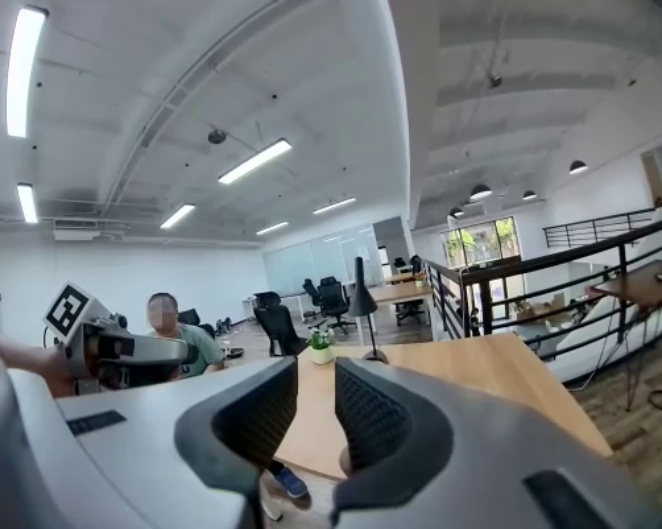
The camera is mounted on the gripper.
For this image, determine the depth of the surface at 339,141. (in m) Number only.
3.56

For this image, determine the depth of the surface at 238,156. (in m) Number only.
3.16

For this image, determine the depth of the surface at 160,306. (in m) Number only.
0.99

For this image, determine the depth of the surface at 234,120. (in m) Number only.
2.32

